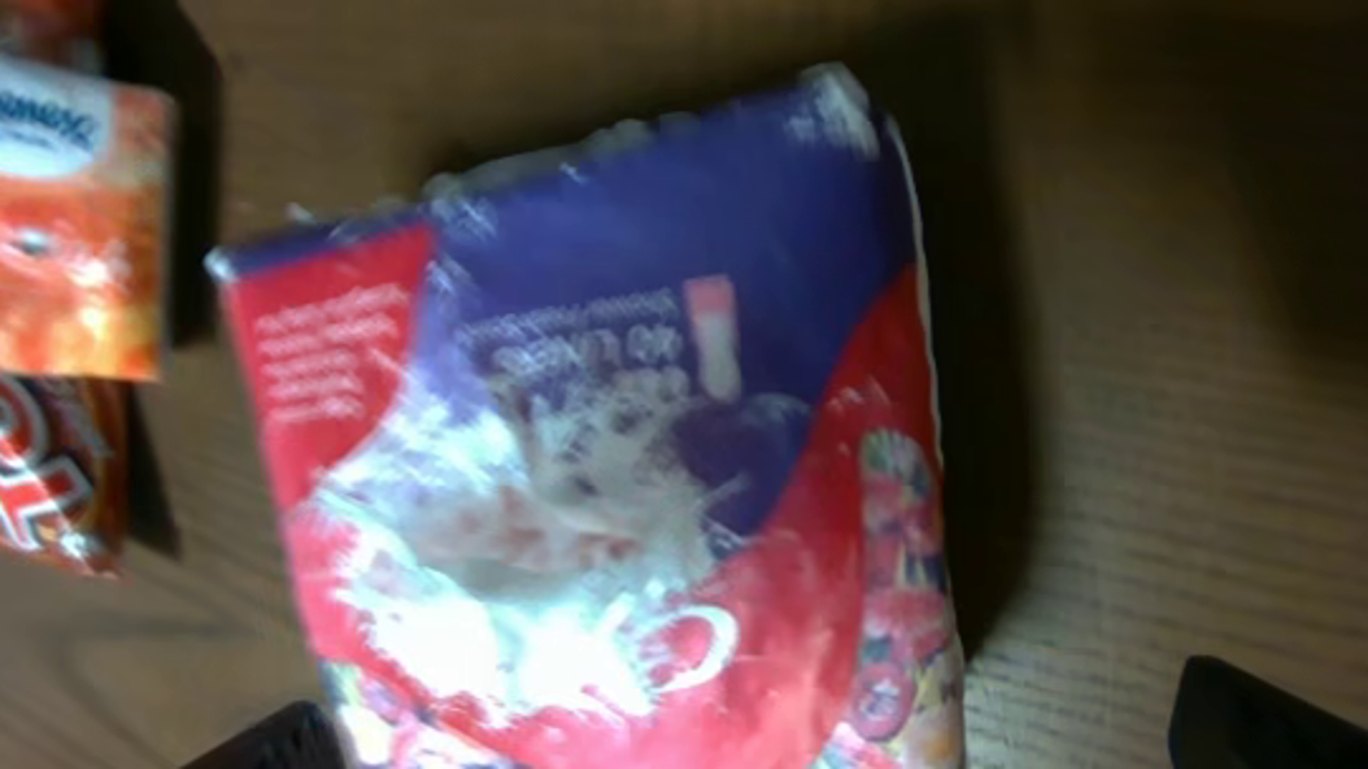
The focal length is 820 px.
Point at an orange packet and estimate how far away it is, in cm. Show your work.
Location: (51, 137)
Opposite edges: (39, 372), (54, 68)
Size in the image = sqrt((54 - 39)^2 + (372 - 68)^2) = 304 px
True size: about 7.3 cm
Distance = focal length * true size / size in the image = 820 * 7.3 / 304 = 19.7 cm
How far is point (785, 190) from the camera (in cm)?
11.1
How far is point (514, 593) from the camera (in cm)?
13.0
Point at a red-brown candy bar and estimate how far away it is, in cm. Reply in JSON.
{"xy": [41, 426], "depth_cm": 23.0}
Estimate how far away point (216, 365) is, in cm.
23.3
